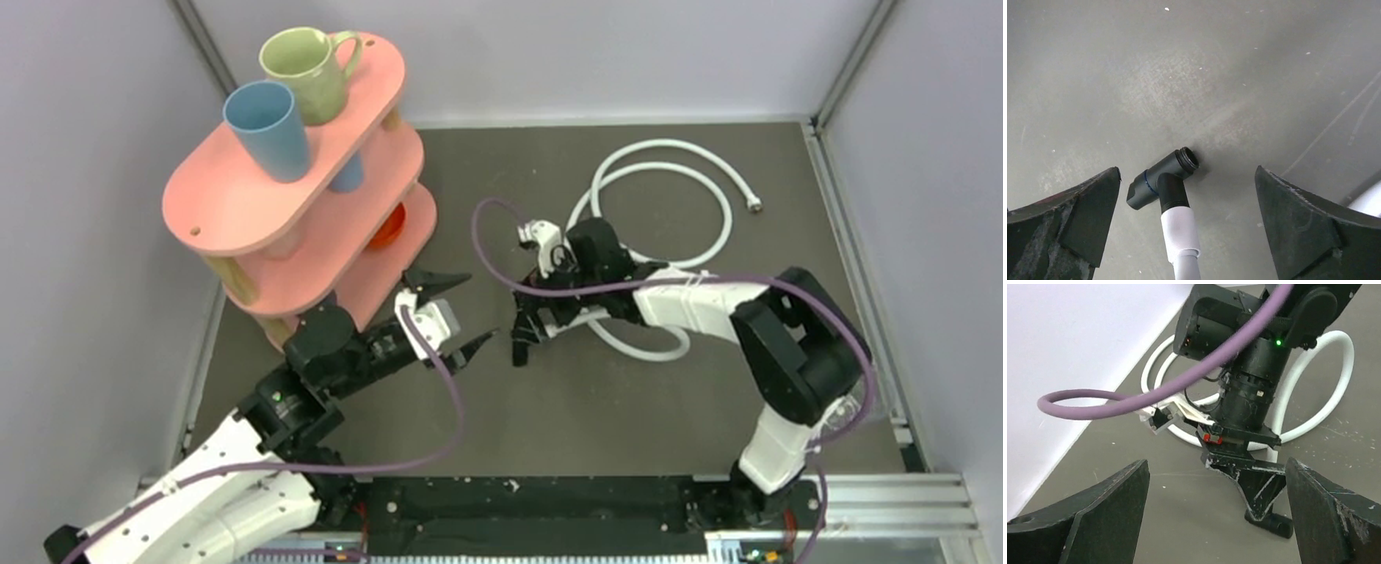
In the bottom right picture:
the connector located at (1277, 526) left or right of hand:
Right.
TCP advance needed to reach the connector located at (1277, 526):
0.065m.
